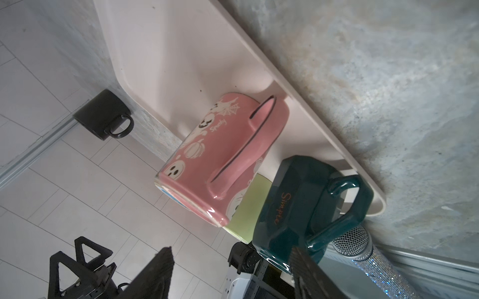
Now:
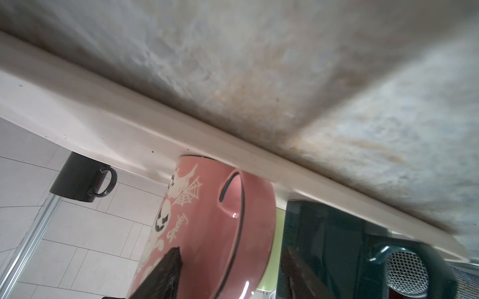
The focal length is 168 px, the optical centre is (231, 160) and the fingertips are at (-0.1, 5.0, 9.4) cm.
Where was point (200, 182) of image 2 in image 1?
[238, 106]
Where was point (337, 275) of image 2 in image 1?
[308, 195]
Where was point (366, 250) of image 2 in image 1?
[328, 187]
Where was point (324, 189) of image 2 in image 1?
[316, 129]
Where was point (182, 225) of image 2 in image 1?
[222, 125]
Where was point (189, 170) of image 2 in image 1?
[231, 99]
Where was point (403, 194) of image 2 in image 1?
[355, 138]
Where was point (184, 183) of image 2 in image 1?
[227, 105]
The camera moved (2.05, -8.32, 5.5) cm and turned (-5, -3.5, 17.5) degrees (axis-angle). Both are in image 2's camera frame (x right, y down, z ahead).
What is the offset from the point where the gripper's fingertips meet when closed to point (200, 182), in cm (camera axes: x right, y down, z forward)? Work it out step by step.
Match in image 1: (238, 106)
Lens distortion: small
Without the rotation = (238, 106) rotated by (5, 3.5, -17.5) degrees = (229, 88)
Disparity in y = 88 - 182 = -94 px
Pixels from centre = 88 - 160 = -72 px
Depth = (focal length · move down - pixels from centre · move ahead) / disparity = (168 · (-8.32) - (-72) · 5.5) / (-94) = (-1397.76 - (-396)) / (-94) = -1001.76 / (-94) = 10.7 cm
Right of the camera = (x - centre x) · depth / focal length = (200 - 231) · 10.7 / 168 = -2.0 cm
Down from the camera = (y - centre y) · depth / focal length = (182 - 160) · 10.7 / 168 = 1.4 cm
Offset = (right, down, depth) - fingertips = (-2.0, 1.4, 10.7) - (-0.1, 5.0, 9.4) = (-1.9, -3.6, 1.3) cm
Would closing now pinch that exact spot? no
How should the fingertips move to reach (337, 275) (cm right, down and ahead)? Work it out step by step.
Match in image 1: (308, 195)
Lens distortion: small
Without the rotation = (308, 195) rotated by (5, 3.5, -17.5) degrees = (325, 154)
Disparity in y = 154 - 275 = -121 px
Pixels from centre = 154 - 160 = -6 px
Depth = (focal length · move down - pixels from centre · move ahead) / disparity = (168 · (-8.32) - (-6) · 5.5) / (-121) = (-1397.76 - (-33)) / (-121) = -1364.76 / (-121) = 11.3 cm
Right of the camera ≈ 7.2 cm
Down from the camera ≈ 7.2 cm
Offset = (right, down, depth) - fingertips = (7.2, 7.2, 11.3) - (-0.1, 5.0, 9.4) = (7.3, 2.2, 1.9) cm
Would closing now pinch that exact spot? no
